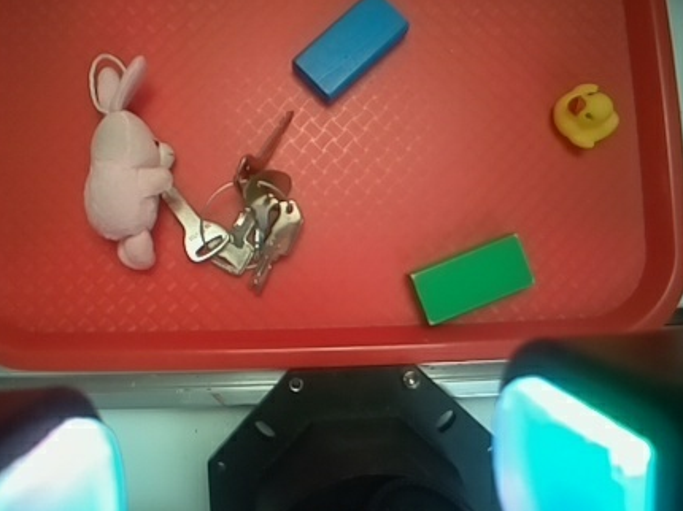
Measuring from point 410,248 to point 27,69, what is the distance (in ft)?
0.77

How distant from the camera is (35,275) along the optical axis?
27.2 cm

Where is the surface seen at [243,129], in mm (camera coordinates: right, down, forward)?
(-53, -69, 281)

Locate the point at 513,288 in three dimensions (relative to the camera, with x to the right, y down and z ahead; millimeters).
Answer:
(89, 17, 275)

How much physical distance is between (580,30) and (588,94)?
0.04 m

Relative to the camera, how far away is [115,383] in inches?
10.90

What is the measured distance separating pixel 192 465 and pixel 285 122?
19.2cm

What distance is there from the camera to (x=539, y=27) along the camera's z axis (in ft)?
0.96

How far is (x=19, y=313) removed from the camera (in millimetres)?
270

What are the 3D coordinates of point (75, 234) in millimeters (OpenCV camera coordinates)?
(-144, -11, 274)

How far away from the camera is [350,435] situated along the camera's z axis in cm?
23.1

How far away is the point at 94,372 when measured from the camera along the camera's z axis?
268 millimetres

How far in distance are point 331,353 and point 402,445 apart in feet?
0.21

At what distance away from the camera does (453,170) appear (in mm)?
289

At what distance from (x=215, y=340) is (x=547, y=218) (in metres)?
0.19

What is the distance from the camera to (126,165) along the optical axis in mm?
255

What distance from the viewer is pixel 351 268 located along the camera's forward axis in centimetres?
28.4

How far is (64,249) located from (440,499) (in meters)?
0.22
